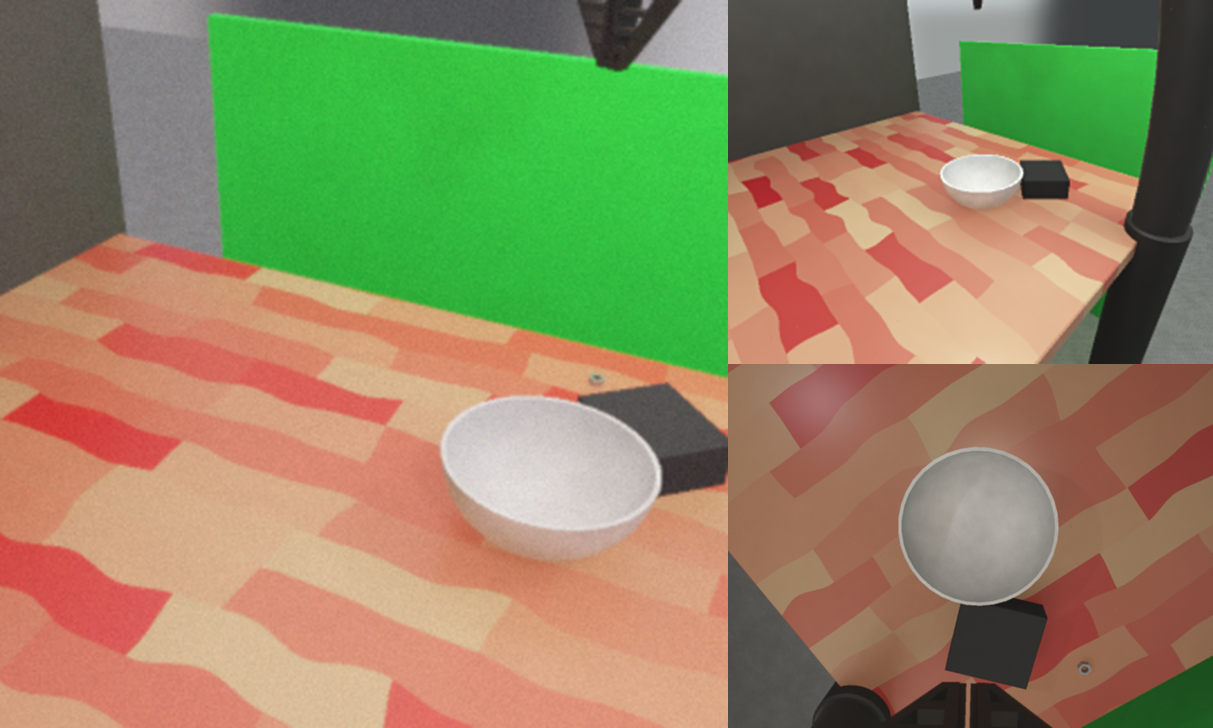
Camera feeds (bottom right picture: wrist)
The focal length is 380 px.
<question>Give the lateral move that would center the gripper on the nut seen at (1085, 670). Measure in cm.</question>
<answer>Right 12.8 centimeters.</answer>
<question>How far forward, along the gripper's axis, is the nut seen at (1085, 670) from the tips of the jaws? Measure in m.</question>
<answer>~0.294 meters.</answer>
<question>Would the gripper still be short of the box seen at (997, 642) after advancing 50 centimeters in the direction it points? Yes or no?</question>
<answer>No.</answer>
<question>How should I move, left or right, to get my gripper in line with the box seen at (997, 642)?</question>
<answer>Right.</answer>
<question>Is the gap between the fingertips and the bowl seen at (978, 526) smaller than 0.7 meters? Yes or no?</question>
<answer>Yes.</answer>
